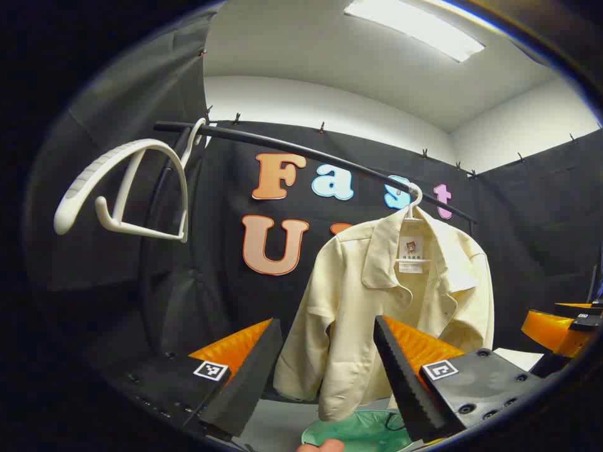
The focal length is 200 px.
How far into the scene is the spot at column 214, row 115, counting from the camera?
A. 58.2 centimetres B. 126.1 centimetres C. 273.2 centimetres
B
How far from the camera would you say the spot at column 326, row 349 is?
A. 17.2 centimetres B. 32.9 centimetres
B
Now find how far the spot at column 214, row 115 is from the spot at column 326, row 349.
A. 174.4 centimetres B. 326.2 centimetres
A
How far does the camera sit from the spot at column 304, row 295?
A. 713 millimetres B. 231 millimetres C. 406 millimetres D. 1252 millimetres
C
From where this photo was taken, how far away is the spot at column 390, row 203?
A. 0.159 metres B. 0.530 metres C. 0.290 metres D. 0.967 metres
D
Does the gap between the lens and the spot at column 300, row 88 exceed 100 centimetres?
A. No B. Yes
B
